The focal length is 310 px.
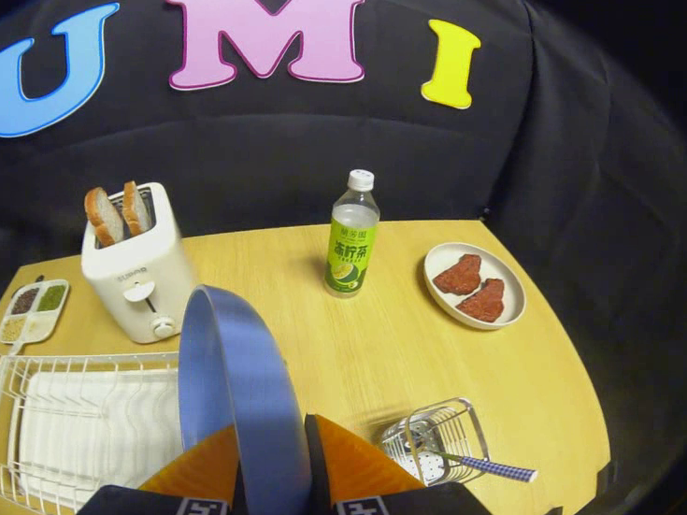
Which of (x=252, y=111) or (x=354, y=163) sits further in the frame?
(x=354, y=163)

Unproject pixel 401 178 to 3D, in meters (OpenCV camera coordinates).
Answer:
(0.142, -0.215, 0.703)

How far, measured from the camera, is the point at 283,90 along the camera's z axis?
1.530 ft

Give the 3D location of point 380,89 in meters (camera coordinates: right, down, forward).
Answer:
(0.092, -0.390, 0.527)

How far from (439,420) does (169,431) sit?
302 mm

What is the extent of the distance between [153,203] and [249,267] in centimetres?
19.9

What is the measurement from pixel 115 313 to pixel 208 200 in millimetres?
347

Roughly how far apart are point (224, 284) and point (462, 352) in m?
0.376

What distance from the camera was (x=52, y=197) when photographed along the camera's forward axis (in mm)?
393

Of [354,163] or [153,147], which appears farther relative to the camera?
[354,163]

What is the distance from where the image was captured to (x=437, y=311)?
45.7cm

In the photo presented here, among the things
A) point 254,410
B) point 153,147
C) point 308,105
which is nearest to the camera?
point 254,410

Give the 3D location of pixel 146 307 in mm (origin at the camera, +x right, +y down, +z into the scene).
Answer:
(-222, 60, 291)

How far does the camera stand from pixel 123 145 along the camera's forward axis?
412 mm

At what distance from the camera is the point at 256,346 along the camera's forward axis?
0.350 ft

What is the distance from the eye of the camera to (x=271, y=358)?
0.106 meters

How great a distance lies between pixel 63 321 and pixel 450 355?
606 mm

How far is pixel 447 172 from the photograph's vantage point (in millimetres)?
741

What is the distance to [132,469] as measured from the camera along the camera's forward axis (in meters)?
0.186

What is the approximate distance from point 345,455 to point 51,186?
680 millimetres

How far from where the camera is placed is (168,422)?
246mm

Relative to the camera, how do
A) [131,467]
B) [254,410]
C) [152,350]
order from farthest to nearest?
[152,350]
[131,467]
[254,410]

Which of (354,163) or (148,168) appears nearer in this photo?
(148,168)
